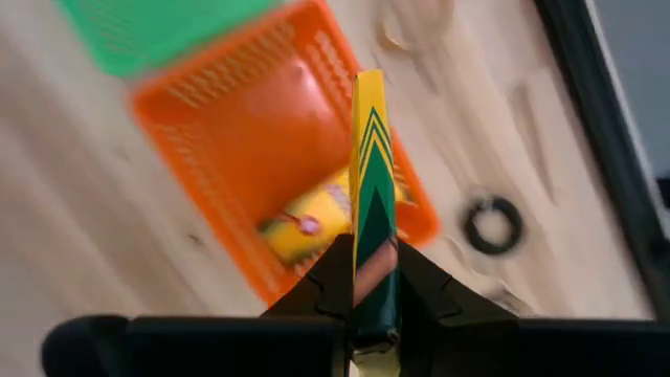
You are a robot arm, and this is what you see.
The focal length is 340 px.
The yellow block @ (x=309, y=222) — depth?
The depth is 220 mm.
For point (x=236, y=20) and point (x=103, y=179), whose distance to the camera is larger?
The farther one is point (x=103, y=179).
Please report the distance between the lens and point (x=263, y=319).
Roughly 35 mm from the viewpoint.
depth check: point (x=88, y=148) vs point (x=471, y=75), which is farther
I'd go with point (x=471, y=75).
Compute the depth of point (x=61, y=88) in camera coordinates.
Maybe 210 mm.
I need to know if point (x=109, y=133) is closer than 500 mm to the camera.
Yes.
